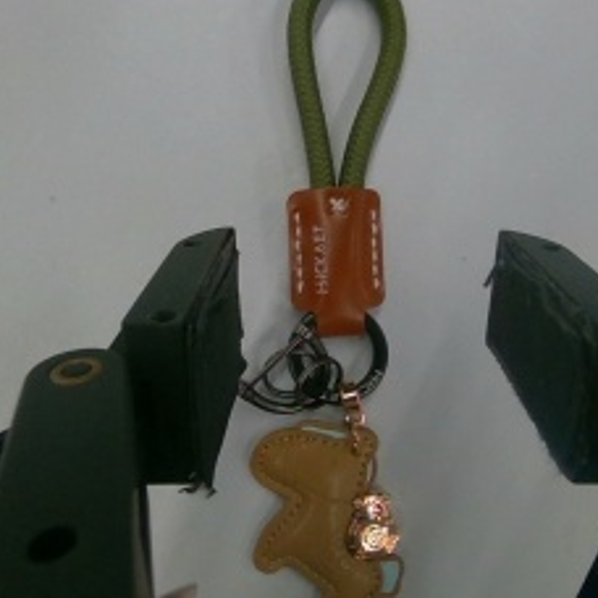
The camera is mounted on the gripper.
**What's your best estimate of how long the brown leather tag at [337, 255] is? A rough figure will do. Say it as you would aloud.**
four centimetres

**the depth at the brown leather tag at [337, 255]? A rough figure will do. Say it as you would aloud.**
fifteen centimetres

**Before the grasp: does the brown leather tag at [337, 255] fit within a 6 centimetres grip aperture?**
yes

